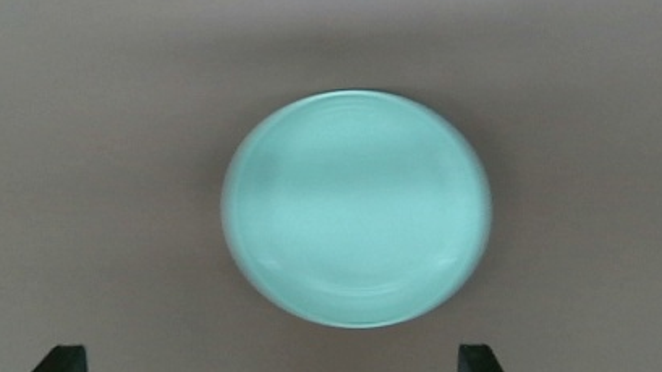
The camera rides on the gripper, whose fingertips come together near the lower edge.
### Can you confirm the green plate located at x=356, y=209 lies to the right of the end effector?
yep

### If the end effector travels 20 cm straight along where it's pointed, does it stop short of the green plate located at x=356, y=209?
yep

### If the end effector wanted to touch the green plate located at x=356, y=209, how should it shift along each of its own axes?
4.4 cm to the right, 3.7 cm down and 33.4 cm forward

